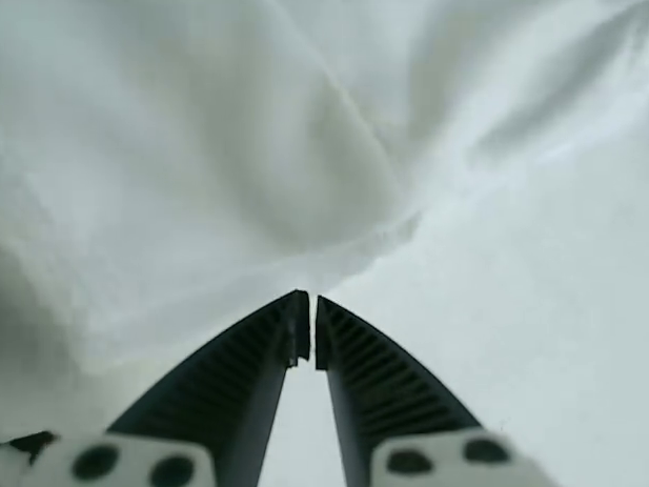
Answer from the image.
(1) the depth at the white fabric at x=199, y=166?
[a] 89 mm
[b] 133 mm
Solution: b
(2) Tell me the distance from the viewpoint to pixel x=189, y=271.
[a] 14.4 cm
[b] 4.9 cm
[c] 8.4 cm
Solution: a
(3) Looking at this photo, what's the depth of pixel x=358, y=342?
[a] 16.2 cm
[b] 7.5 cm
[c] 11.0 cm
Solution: c
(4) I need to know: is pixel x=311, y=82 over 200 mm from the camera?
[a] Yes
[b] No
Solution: b
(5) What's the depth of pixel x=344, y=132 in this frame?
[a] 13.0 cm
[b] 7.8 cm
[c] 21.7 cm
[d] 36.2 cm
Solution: a
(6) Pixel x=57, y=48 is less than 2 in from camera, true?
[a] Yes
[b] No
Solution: b
